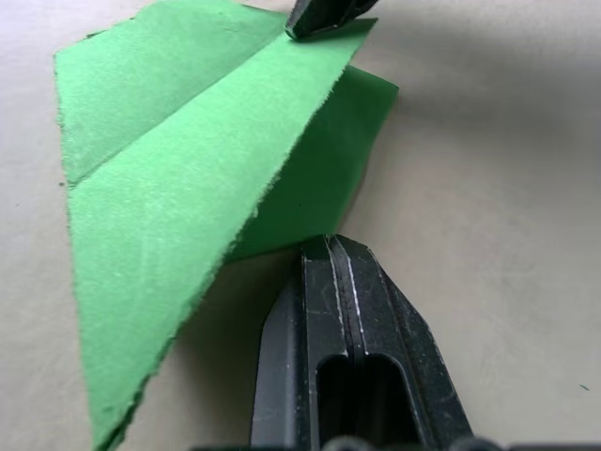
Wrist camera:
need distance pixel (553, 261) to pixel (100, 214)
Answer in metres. ~0.133 m
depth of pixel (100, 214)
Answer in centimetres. Its depth is about 8.6 cm.
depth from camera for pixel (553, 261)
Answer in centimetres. About 11.8 cm from the camera.
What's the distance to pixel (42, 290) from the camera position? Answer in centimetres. Roughly 9.5 cm.
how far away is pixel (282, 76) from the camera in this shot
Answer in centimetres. It's about 11.1 cm away.
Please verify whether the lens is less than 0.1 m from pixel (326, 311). Yes
